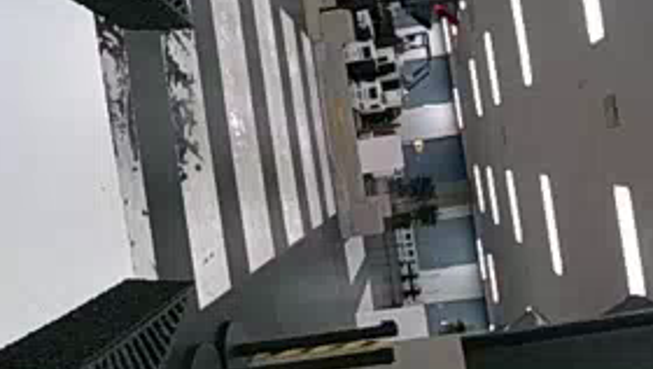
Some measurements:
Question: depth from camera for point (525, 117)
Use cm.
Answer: Looks like 665.5cm.

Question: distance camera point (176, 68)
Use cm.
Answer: 259.0cm.

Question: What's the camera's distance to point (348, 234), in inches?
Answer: I'd estimate 266.9in.

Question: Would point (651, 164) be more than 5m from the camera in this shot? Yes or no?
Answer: No.

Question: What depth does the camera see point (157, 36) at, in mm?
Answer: 2429mm.

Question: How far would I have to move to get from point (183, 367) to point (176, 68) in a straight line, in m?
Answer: Close to 1.408m.

